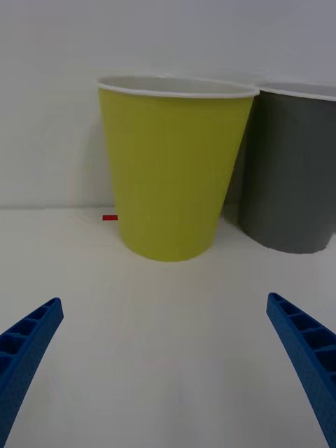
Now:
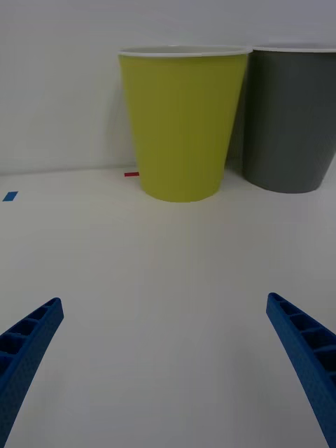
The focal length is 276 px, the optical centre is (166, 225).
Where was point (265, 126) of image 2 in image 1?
[269, 176]
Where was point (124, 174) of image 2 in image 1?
[102, 217]
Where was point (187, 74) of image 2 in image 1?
[180, 117]
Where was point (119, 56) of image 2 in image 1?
[100, 90]
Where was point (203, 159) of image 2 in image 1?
[195, 214]
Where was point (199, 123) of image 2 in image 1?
[193, 173]
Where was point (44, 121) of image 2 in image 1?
[11, 153]
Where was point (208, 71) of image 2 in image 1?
[206, 114]
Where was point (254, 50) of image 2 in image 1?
[261, 92]
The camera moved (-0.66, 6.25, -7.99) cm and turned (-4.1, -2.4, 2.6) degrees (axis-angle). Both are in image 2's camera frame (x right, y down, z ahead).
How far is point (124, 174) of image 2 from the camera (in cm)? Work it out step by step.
Same point in image 1: (102, 217)
Lens distortion: small
Corrected for the turn = (102, 217) rotated by (4.1, 2.4, -2.6) degrees = (113, 200)
Disparity in y = 200 − 174 = 26 px
Pixels from centre = 200 − 225 = -25 px
Depth = (focal length × move down − pixels from centre × move ahead) / disparity = (276 × 6.25 − (-25) × (-7.99)) / 26 = (1725 − 199.75) / 26 = 1525.25 / 26 = 58.7 cm
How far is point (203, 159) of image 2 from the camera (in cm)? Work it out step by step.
Same point in image 1: (195, 214)
Lens distortion: small
Corrected for the turn = (195, 214) rotated by (4.1, 2.4, -2.6) degrees = (206, 192)
Disparity in y = 192 − 159 = 33 px
Pixels from centre = 192 − 225 = -33 px
Depth = (focal length × move down − pixels from centre × move ahead) / disparity = (276 × 6.25 − (-33) × (-7.99)) / 33 = (1725 − 263.67) / 33 = 1461.33 / 33 = 44.3 cm
